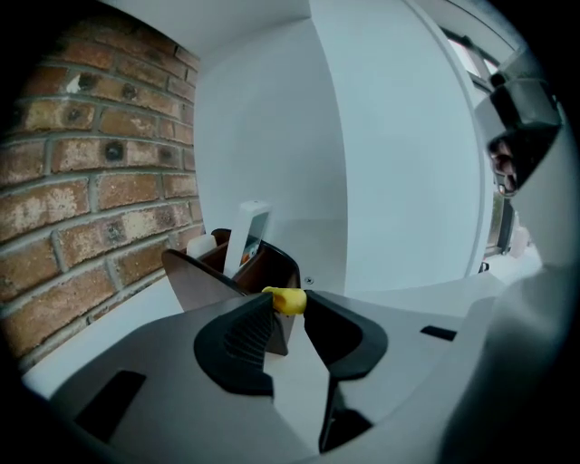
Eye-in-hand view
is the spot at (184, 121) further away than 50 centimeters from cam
No.

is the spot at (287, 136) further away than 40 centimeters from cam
No.

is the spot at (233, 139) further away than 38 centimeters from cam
No.

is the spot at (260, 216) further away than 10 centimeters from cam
Yes.

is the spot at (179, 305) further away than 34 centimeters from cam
No.

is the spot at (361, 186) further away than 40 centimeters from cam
No.

